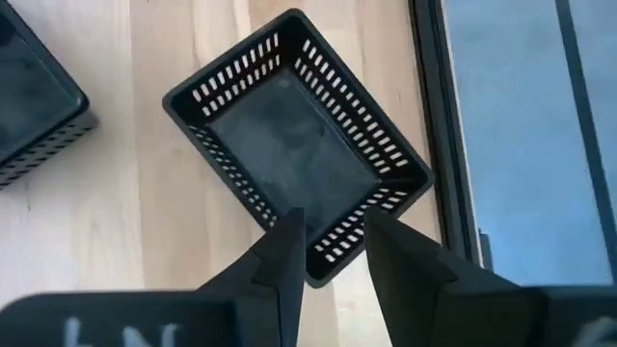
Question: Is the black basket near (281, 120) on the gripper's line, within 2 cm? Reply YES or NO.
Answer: NO.

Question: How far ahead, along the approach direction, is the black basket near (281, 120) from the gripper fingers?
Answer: I'd say 6.3 in.

